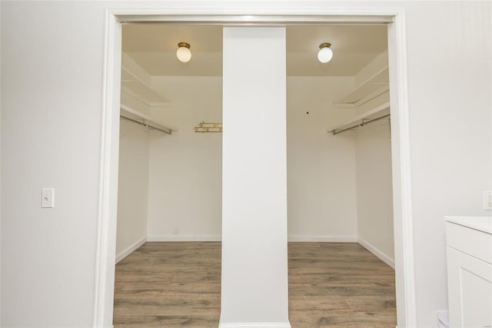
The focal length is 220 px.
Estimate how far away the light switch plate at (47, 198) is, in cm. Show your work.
Endpoints: (47, 188), (47, 208)
Physical size ≈ 12.5 cm
Size in pixels = 208 − 188 = 20 px
Depth = focal length × physical size / size in pixels = 220 × 12.5 / 20 = 137.5 cm
